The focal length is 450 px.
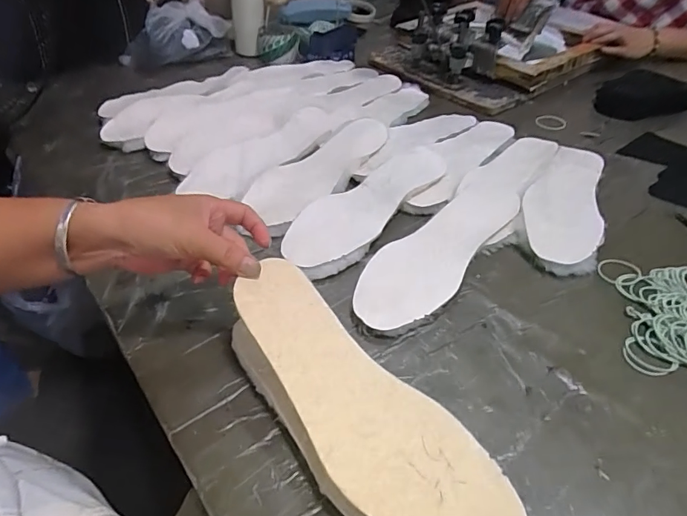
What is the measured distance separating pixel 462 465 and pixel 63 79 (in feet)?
3.272

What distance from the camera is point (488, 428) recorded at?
358 millimetres

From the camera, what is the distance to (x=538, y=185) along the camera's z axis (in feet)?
1.880

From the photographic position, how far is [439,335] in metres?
0.428

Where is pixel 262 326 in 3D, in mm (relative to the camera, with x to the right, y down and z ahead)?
(-64, 54, 358)

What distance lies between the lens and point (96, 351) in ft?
2.620

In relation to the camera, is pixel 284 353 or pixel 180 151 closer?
pixel 284 353

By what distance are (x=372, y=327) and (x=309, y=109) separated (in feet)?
1.348

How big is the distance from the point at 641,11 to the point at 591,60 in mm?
260

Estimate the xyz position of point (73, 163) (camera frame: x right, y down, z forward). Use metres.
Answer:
(-0.412, -0.144, 0.690)

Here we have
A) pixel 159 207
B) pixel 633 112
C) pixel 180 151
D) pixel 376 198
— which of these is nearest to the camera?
pixel 159 207

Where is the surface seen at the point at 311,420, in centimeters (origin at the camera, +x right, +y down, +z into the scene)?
(-2.2, 11.4, 31.7)

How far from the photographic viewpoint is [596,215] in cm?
52.7

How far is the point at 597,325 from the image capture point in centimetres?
42.9

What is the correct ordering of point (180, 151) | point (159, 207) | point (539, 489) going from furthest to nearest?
point (180, 151) > point (159, 207) > point (539, 489)

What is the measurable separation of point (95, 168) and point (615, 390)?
71.1cm

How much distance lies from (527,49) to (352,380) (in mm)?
818

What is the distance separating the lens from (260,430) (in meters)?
0.355

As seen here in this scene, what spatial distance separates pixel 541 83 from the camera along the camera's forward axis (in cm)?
81.2

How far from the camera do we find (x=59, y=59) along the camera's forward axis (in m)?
0.910

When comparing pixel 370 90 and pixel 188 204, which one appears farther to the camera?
pixel 370 90

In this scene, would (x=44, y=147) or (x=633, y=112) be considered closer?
(x=44, y=147)

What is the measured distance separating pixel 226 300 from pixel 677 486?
15.59 inches
